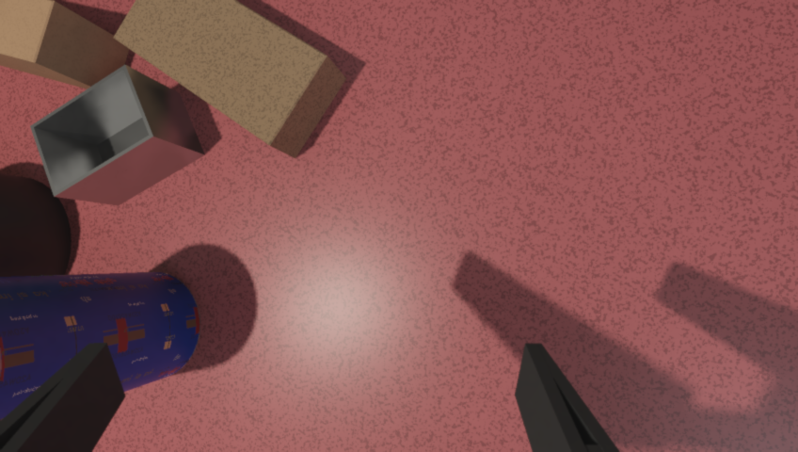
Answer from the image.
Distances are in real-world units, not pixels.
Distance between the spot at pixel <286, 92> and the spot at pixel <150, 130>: 7.8cm
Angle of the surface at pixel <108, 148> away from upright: 90 degrees
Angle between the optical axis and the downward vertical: 13 degrees
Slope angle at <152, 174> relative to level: 90 degrees
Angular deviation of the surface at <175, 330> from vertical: 0 degrees
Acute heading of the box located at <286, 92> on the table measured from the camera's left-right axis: 34 degrees
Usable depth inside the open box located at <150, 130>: 4.2cm
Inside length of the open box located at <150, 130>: 6.7cm
